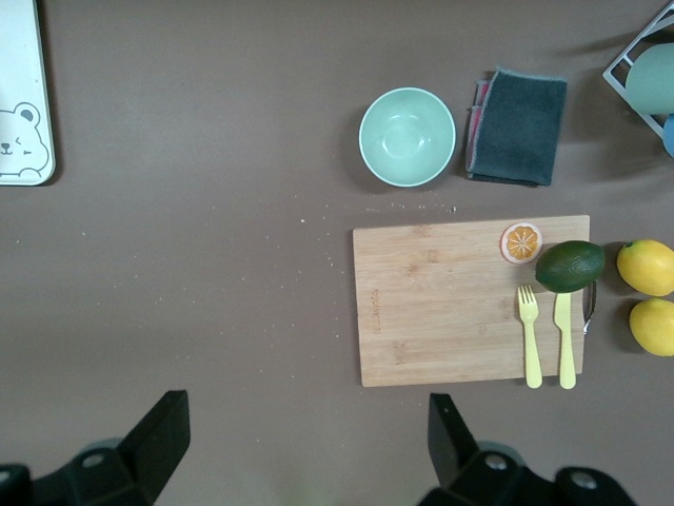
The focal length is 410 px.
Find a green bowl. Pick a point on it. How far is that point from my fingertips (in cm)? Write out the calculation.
Where the fingertips would meet: pixel (312, 403), depth ≈ 16.4 cm
Green bowl: pixel (408, 131), depth ≈ 54.2 cm
Forward = object depth - fingertip depth = 54.2 - 16.4 = 37.8 cm
Right of the fingertips ≈ 10.2 cm
Down from the fingertips ≈ -22.4 cm
Straight-line distance = √(forward² + right² + down²) = √(37.8² + 10.2² + (-22.4)²) = 45.1 cm
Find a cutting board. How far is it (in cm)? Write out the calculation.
Position in the image: (438, 315)
Opposite edges: (470, 222), (480, 380)
Size in pixels = √((480 - 470)² + (380 - 222)²) = 158 px
Real size ≈ 23.6 cm
Distance = focal length · real size / size in pixels = 410 · 23.6 / 158 = 61.2 cm
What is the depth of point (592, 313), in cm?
59.0
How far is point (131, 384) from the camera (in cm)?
63.1
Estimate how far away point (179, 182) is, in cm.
57.5
